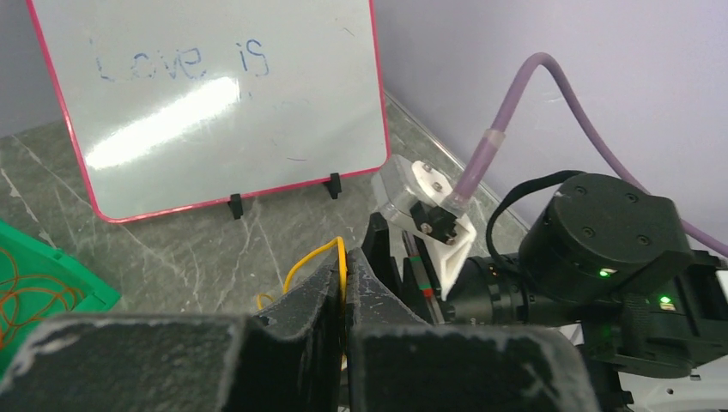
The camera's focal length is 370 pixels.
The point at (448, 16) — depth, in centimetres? Approximately 65.1 cm.
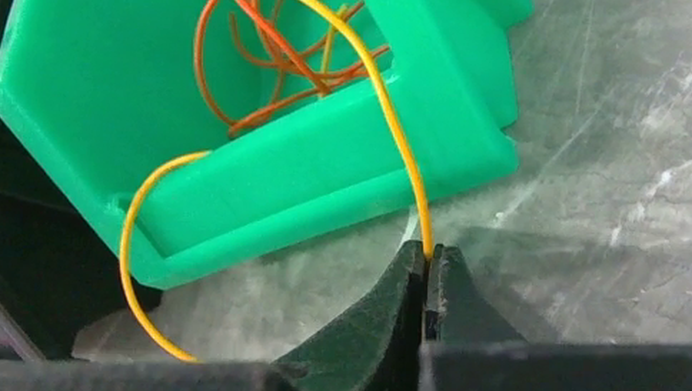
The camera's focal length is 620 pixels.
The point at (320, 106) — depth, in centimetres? Approximately 13.6 cm.
